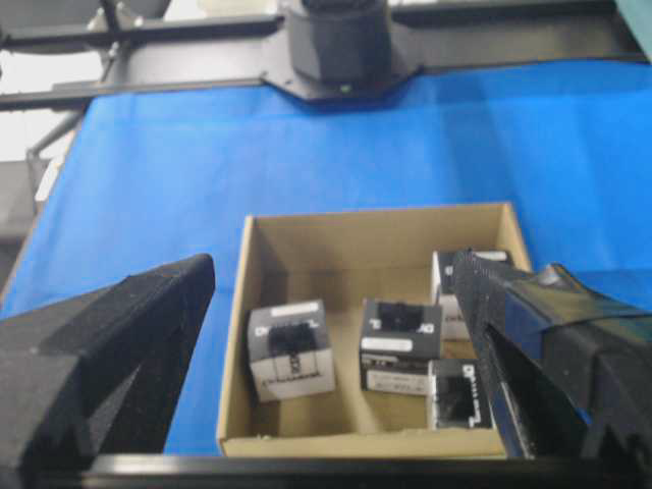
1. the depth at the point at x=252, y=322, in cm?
48.1 cm
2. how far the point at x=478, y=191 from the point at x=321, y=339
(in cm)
27.0 cm
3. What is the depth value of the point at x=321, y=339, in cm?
46.2 cm
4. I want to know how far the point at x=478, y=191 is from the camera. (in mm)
648 mm
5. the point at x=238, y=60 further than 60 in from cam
No
